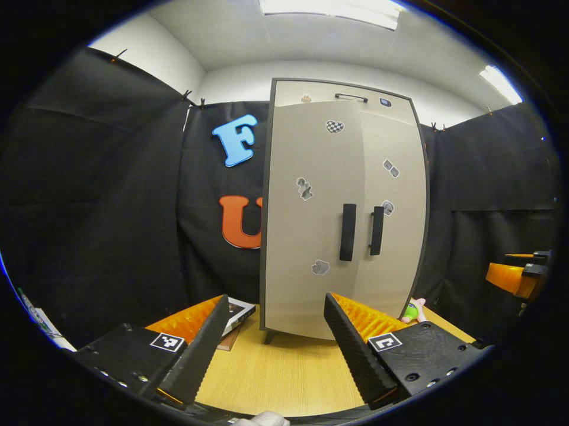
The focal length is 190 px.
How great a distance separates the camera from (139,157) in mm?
620

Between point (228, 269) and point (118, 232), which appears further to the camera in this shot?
point (228, 269)

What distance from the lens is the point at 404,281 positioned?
476 millimetres

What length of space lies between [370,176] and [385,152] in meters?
0.096

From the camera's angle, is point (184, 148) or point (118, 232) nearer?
point (118, 232)

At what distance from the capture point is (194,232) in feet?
3.005

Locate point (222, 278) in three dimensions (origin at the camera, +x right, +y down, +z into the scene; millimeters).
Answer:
(-334, 406, 932)

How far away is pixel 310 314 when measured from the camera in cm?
46.9

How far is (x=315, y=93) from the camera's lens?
0.483 m

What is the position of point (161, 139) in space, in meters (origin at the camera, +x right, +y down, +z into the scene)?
(-0.599, -0.411, 0.722)

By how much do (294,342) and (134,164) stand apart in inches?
42.81

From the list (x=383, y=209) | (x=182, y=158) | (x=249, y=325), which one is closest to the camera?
(x=383, y=209)

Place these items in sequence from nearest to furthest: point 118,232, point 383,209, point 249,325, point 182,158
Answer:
point 383,209, point 118,232, point 249,325, point 182,158

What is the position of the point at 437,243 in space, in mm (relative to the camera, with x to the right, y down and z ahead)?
(1002, 219, 926)

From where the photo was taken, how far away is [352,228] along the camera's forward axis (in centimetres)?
41.9

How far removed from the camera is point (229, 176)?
95.1 cm

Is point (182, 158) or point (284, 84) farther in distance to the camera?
point (182, 158)

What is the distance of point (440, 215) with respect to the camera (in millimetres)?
922

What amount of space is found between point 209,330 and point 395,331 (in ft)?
0.355

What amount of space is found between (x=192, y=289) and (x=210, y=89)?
152.5cm

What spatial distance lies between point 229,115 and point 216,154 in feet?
0.958

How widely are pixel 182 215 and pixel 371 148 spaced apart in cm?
92.9

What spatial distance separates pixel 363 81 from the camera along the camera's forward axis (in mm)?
991
